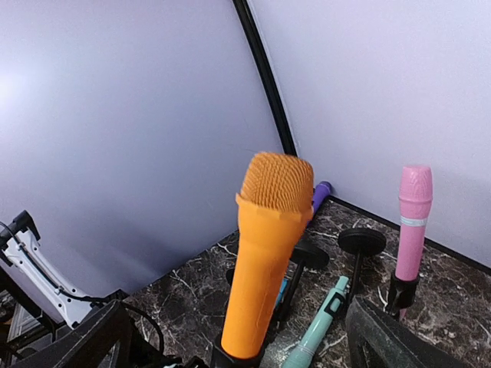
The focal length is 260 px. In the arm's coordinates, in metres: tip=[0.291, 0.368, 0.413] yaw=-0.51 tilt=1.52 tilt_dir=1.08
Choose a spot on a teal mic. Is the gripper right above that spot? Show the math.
Teal mic: at (314, 333)
Spot straight below the gripper: below the picture
Error right in the picture ≈ 0.024 m
Error up in the picture ≈ 0.172 m
Picture right, in the arm's axes = (cos(yaw), sin(yaw)) = (cos(-0.51), sin(-0.51)) = (0.873, -0.488)
Picture up, in the arm's axes = (-sin(yaw), cos(yaw)) = (0.488, 0.873)
Move = error right × picture right + error up × picture up = 0.024 × (0.873, -0.488) + 0.172 × (0.488, 0.873) = (0.105, 0.138) m
Target = tip + move = (0.291, 0.368) + (0.105, 0.138) = (0.396, 0.506) m
Length of the move = √(0.105² + 0.138²) = 0.173 m
Lined up (within 0.02 m)? 0.173 ≥ 0.02, so no
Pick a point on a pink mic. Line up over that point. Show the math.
Pink mic: at (413, 222)
Spot straight below the gripper: below the picture
Error right in the picture ≈ 0.173 m
Error up in the picture ≈ 0.153 m
Picture right, in the arm's axes = (cos(yaw), sin(yaw)) = (cos(-0.51), sin(-0.51)) = (0.873, -0.488)
Picture up, in the arm's axes = (-sin(yaw), cos(yaw)) = (0.488, 0.873)
Move = error right × picture right + error up × picture up = 0.173 × (0.873, -0.488) + 0.153 × (0.488, 0.873) = (0.226, 0.049) m
Target = tip + move = (0.291, 0.368) + (0.226, 0.049) = (0.517, 0.417) m
Length of the move = √(0.226² + 0.049²) = 0.231 m
Lined up before the move (within 0.02 m)? 0.231 ≥ 0.02, so no
